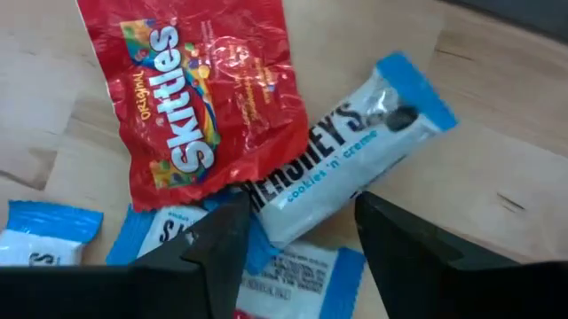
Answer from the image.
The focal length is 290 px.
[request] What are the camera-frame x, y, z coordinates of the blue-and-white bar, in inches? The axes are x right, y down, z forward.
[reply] (1.0, 0.0, 4.0)
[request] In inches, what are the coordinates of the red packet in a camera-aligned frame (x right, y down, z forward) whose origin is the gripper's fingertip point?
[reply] (-1.6, -1.6, -0.1)
